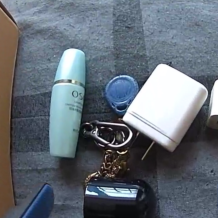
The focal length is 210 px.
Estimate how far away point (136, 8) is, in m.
0.18
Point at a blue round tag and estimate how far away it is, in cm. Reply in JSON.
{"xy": [122, 91], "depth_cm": 15.7}
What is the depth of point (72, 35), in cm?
18.0
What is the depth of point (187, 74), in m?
0.16
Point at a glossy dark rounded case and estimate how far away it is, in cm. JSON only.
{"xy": [119, 207], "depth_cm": 11.2}
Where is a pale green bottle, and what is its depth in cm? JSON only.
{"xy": [68, 103], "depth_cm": 14.5}
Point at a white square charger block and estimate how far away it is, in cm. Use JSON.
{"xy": [165, 106], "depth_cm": 13.5}
